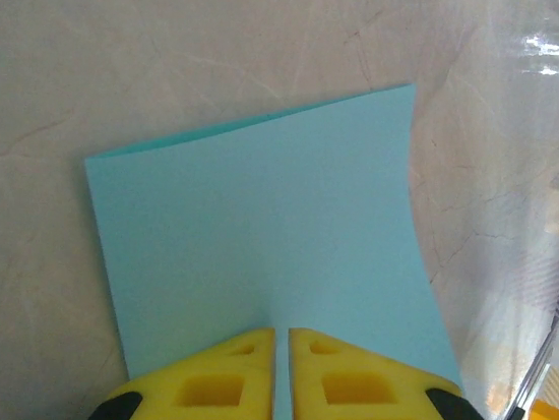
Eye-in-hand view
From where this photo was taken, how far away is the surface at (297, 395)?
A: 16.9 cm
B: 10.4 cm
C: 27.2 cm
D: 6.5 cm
D
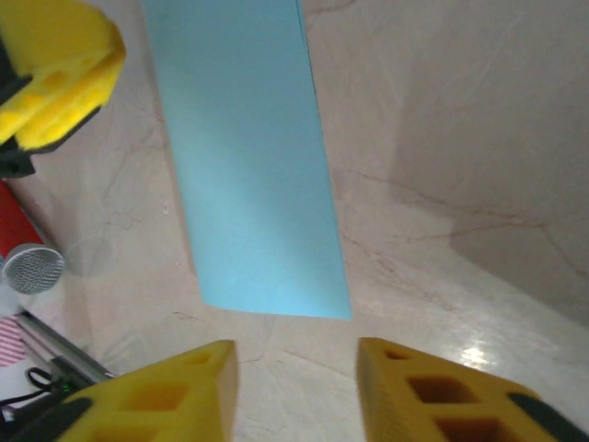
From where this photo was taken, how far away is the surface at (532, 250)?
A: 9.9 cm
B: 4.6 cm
A
